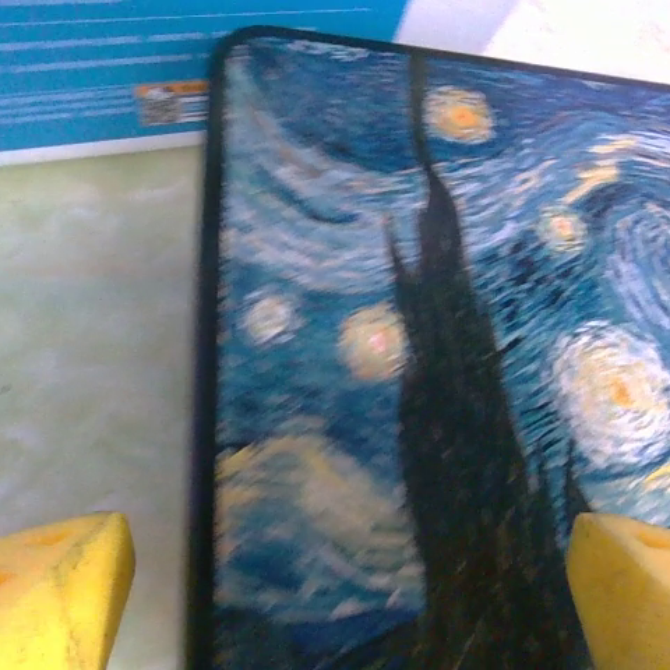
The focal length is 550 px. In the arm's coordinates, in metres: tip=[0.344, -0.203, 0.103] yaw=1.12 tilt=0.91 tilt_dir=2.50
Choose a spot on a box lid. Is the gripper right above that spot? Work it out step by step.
Box lid: pixel (525, 279)
Going straight down, the gripper lands at: (344, 507)
Gap right in the picture ≈ 0.040 m
Gap up in the picture ≈ 0.050 m
Picture right, in the arm's axes = (cos(yaw), sin(yaw)) = (cos(1.12), sin(1.12)) = (0.436, 0.900)
Picture up, in the arm's axes = (-sin(yaw), cos(yaw)) = (-0.900, 0.436)
Move = gap right × picture right + gap up × picture up = 0.040 × (0.436, 0.900) + 0.050 × (-0.900, 0.436) = (-0.028, 0.058) m
New position = tip + move = (0.344, -0.203) + (-0.028, 0.058) = (0.316, -0.145) m
Distance to move = √((-0.028)² + 0.058²) = 0.064 m
Lined up (within 0.02 m)? 0.064 ≥ 0.02, so no
